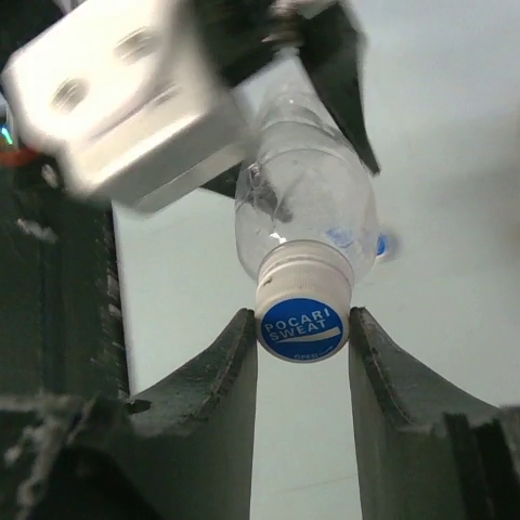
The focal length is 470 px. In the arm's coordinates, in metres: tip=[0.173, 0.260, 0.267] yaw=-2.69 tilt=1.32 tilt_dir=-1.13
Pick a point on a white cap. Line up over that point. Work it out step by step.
White cap: at (303, 295)
Where the gripper would land: (303, 316)
Offset right in the image ≈ 0.000 m
Offset up in the image ≈ -0.001 m
Image right, in the arm's axes = (cos(yaw), sin(yaw)) = (cos(-2.69), sin(-2.69)) = (-0.900, -0.436)
Image up, in the arm's axes = (-sin(yaw), cos(yaw)) = (0.436, -0.900)
Move = offset right * image right + offset up * image up = 0.000 * (-0.900, -0.436) + (-0.001) * (0.436, -0.900) = (0.000, 0.001) m
Goal = tip + move = (0.173, 0.260) + (0.000, 0.001) = (0.173, 0.261) m
Length of the move = sqrt(0.000^2 + 0.001^2) = 0.001 m
Lined up to begin with (within 0.02 m)? 0.001 < 0.02, so yes
